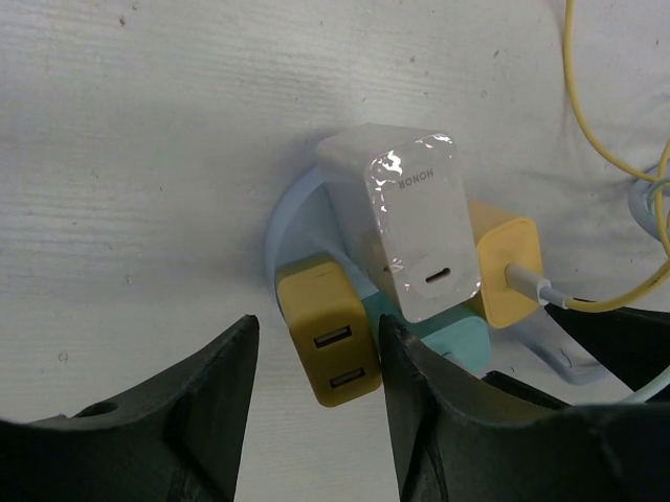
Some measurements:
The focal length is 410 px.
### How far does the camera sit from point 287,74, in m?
About 0.171m.

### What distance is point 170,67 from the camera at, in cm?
Looks like 15.8cm.

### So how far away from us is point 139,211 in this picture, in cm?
Roughly 17.2cm from the viewpoint.

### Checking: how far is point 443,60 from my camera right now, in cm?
About 18.8cm from the camera.

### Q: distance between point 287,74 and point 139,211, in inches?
They're about 3.3in apart.

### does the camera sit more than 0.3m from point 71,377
No

